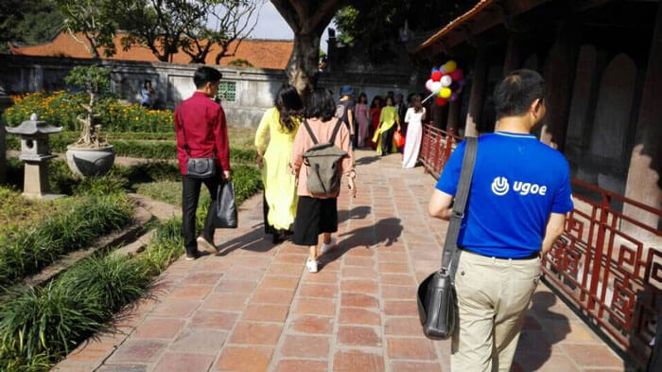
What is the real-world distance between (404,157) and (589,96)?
4011 mm

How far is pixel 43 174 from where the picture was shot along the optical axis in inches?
279

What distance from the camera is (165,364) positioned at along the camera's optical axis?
127 inches

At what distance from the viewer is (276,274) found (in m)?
4.87

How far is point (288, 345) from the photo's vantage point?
353 cm

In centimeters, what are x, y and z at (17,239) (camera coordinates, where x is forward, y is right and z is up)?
(471, -274, -46)

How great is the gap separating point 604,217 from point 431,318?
2.22 m

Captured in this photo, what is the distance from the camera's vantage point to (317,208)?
493 cm

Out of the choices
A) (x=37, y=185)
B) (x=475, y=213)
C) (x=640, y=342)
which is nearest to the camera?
(x=475, y=213)

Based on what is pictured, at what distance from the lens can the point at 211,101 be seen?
4871mm

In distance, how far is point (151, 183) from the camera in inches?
365

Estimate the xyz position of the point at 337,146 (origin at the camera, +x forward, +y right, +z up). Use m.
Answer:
(4.82, 0.05, 0.35)

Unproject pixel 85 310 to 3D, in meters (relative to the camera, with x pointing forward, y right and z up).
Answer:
(3.69, -1.68, -0.85)

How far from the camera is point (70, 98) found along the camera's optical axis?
395 inches

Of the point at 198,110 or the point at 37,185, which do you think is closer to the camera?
the point at 198,110

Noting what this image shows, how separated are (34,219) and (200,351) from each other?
3603 millimetres

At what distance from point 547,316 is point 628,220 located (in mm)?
1031

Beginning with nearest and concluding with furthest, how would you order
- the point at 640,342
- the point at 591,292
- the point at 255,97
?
the point at 640,342 → the point at 591,292 → the point at 255,97

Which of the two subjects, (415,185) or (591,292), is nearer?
(591,292)

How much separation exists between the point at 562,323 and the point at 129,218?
188 inches

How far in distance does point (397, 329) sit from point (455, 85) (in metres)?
9.27

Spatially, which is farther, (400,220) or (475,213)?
(400,220)

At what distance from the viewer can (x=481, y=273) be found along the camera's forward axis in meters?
2.33
